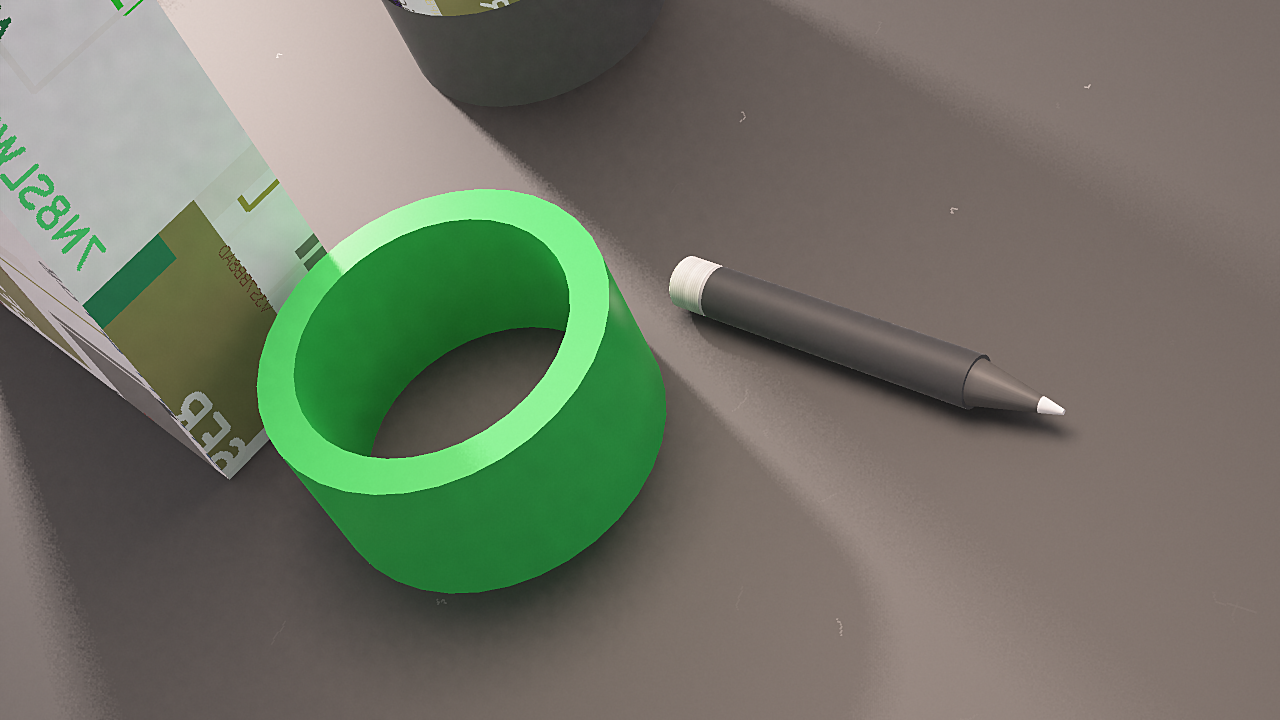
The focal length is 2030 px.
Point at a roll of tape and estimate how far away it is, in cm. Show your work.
Pixel: (425, 311)
Edge pixels: (370, 223), (552, 568)
Size in the image = √((552 − 370)² + (568 − 223)²) = 390 px
True size ≈ 10.7 cm
Depth = focal length × true size / size in the image = 2030 × 10.7 / 390 = 55.7 cm
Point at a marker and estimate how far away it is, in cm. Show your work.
Pixel: (851, 338)
Edge pixels: (858, 370), (877, 318)
Size in the image = √((877 − 858)² + (370 − 318)²) = 55 px
True size ≈ 1.4 cm
Depth = focal length × true size / size in the image = 2030 × 1.4 / 55 = 51.7 cm
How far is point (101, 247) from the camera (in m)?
0.51
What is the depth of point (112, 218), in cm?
51.0
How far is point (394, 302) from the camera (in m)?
0.56
